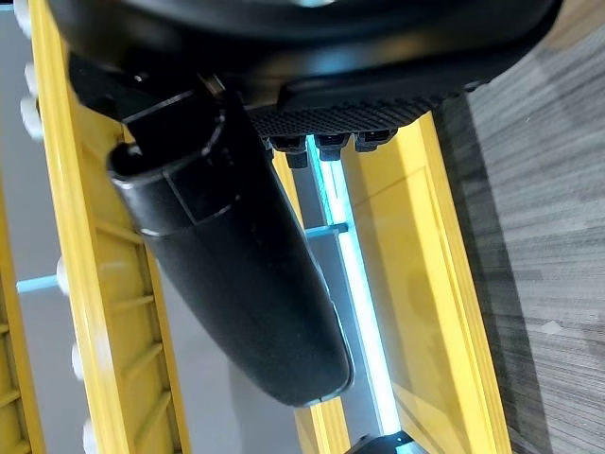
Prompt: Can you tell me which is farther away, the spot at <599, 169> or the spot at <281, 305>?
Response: The spot at <599, 169>

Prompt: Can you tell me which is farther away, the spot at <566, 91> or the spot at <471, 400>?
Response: The spot at <471, 400>

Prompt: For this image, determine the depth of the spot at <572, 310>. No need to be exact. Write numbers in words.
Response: Sixty-five centimetres

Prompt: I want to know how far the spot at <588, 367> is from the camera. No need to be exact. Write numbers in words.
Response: Sixty-three centimetres

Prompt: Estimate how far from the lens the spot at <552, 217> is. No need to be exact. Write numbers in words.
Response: Sixty-six centimetres

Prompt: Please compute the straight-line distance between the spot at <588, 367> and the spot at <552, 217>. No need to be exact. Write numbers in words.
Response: Thirty-five centimetres

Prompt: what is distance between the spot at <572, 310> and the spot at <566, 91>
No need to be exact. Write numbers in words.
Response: Forty-nine centimetres

